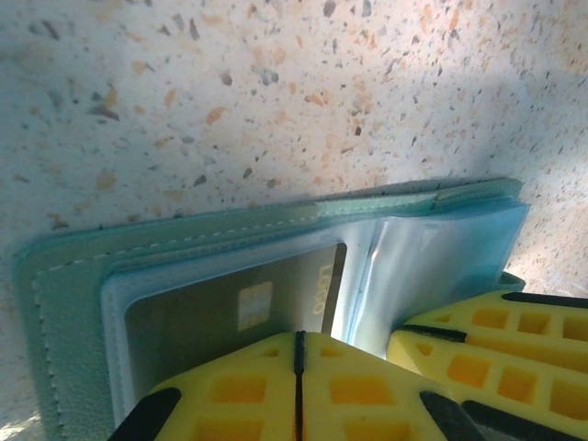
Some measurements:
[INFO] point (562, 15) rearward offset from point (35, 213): 6.3 centimetres
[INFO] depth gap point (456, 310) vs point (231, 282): 4.7 centimetres
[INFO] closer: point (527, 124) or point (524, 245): Point (527, 124)
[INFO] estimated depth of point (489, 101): 11.2 centimetres
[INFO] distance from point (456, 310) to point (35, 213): 12.1 centimetres
